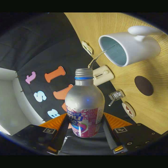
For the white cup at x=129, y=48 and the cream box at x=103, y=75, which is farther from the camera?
cream box
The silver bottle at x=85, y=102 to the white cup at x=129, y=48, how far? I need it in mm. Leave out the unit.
122
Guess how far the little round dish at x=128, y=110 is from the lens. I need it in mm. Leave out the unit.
469
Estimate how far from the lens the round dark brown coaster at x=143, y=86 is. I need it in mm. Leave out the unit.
218
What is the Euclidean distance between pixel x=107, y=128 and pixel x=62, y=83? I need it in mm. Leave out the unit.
798
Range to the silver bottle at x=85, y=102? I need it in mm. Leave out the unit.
98
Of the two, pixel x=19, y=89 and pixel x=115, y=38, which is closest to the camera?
pixel x=115, y=38
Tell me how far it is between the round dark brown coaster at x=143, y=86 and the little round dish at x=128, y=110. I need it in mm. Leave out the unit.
348
